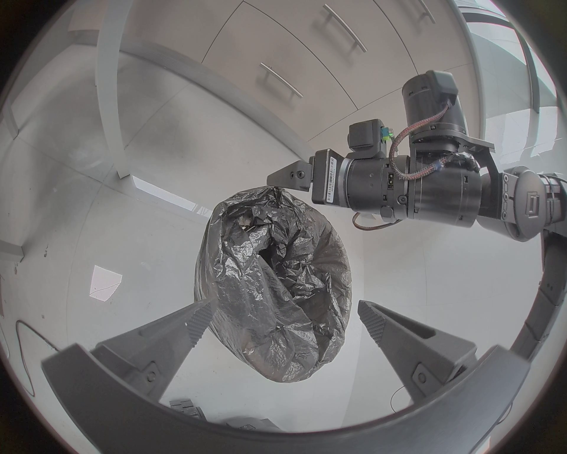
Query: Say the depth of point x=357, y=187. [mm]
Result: 141 mm
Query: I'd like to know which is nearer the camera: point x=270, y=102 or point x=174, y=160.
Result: point x=174, y=160
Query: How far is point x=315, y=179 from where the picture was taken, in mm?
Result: 139 mm
